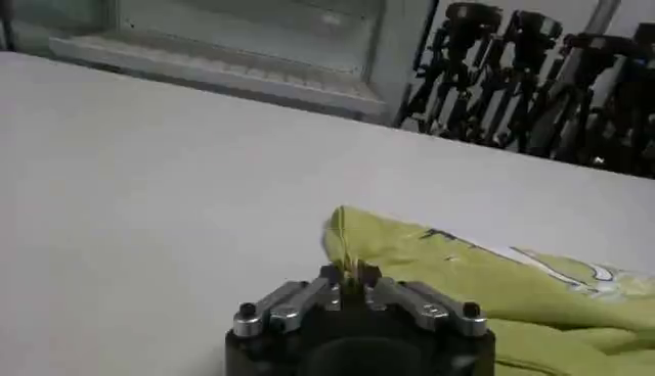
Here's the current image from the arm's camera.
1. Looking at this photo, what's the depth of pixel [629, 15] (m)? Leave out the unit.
1.463
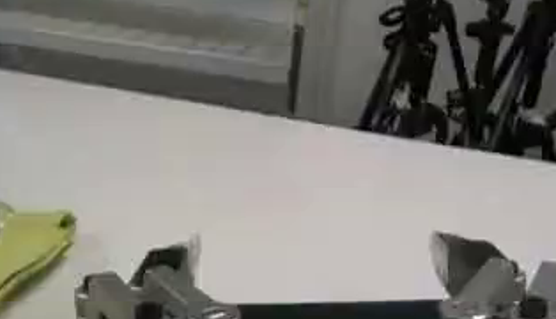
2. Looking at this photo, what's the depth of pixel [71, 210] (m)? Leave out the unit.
0.480
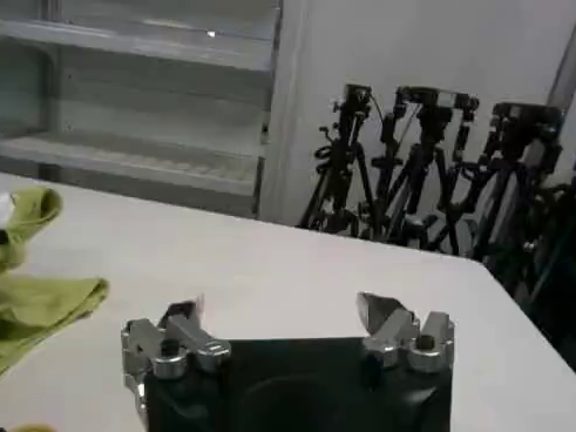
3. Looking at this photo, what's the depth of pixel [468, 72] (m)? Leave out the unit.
1.571
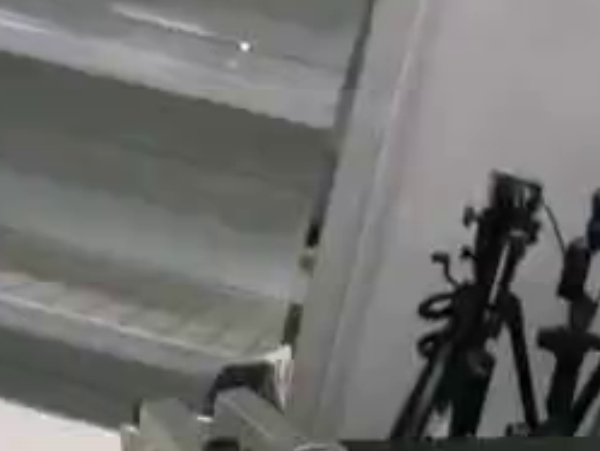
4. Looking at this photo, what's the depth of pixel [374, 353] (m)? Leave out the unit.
1.581
